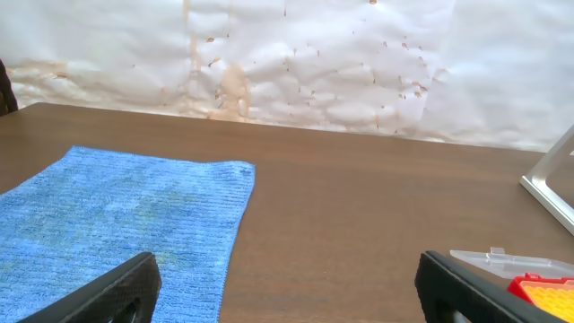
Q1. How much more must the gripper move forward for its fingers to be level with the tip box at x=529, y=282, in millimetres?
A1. 112

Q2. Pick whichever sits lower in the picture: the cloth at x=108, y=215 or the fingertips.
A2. the fingertips

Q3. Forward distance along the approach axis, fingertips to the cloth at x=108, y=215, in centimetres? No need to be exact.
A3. 20

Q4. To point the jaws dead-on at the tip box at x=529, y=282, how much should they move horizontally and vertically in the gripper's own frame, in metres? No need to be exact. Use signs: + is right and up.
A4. 0.20, -0.12

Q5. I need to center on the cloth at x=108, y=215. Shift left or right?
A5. left

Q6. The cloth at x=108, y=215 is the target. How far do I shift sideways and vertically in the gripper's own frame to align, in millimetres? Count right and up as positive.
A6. -219, -136

